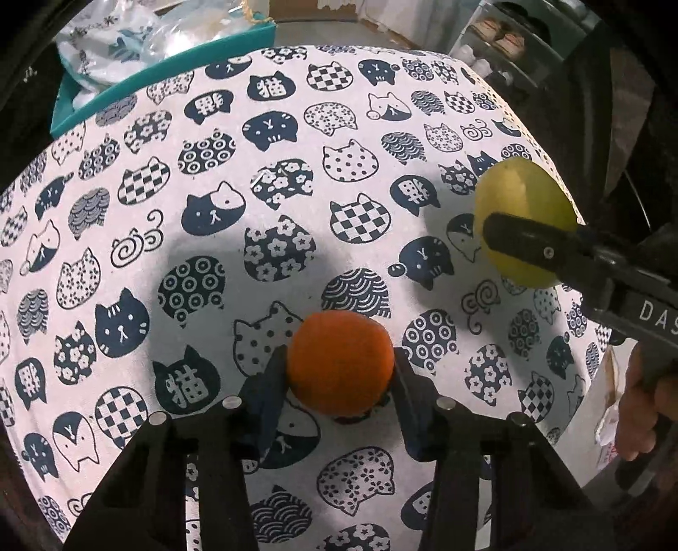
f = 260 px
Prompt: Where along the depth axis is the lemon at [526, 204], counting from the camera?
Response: 9.3 centimetres

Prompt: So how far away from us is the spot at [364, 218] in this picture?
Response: 15.9 centimetres

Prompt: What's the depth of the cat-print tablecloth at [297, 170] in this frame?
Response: 15.7 centimetres

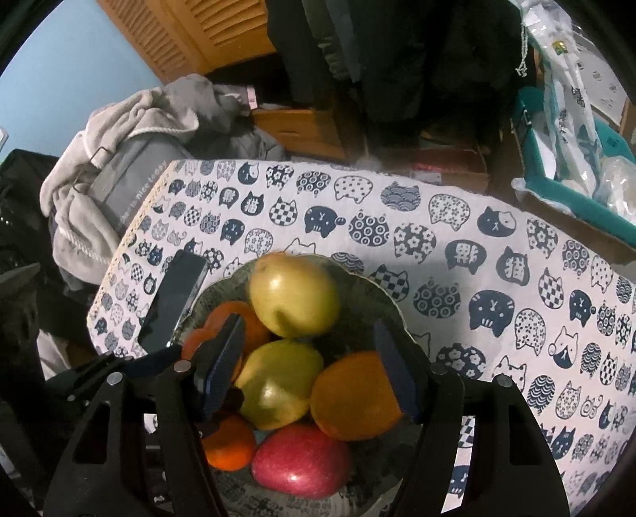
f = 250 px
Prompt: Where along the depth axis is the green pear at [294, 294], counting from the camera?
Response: 17.4 centimetres

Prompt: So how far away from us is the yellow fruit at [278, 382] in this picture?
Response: 15.2 centimetres

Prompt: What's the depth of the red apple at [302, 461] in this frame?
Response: 11.6 centimetres

